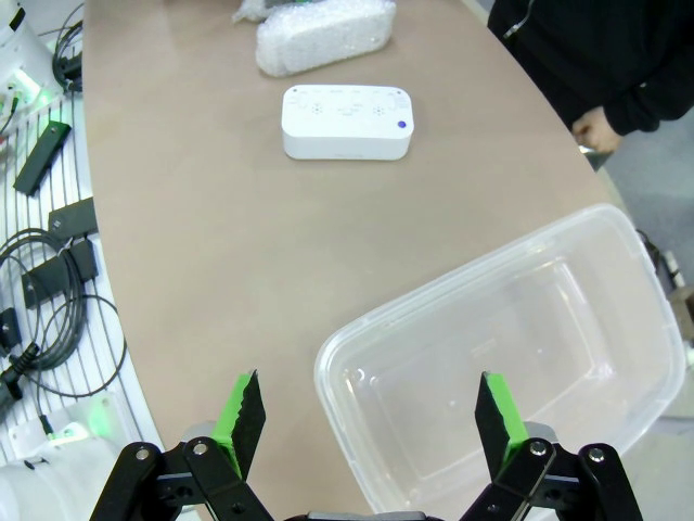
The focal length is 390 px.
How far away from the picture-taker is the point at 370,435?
0.346 m

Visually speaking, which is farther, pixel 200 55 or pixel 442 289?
pixel 200 55

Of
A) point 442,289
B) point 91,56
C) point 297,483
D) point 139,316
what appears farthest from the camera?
point 91,56

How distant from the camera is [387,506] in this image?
29.8 cm

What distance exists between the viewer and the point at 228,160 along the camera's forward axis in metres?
0.415

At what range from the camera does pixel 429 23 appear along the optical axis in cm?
49.5

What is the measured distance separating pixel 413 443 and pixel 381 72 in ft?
1.416

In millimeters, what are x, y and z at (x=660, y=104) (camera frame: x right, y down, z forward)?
(498, -260, 445)

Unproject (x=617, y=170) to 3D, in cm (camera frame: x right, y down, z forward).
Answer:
(132.1, -47.8, 157.7)

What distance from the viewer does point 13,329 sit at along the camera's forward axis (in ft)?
1.535

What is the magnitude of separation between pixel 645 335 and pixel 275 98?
0.496 meters

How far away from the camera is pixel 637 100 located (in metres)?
0.480

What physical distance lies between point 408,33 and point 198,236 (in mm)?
394

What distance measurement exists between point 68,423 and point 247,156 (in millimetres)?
450

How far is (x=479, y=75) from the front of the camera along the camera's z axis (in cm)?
47.2

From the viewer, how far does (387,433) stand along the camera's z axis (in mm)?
350

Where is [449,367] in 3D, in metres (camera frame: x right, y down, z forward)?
(0.100, 0.097, 0.371)

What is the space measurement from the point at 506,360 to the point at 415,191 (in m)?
0.203

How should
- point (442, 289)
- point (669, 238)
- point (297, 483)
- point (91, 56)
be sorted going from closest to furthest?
1. point (442, 289)
2. point (297, 483)
3. point (91, 56)
4. point (669, 238)

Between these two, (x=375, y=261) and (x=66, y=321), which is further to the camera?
(x=66, y=321)

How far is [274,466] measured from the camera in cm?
33.7

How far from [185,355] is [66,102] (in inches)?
24.59

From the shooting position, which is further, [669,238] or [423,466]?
[669,238]
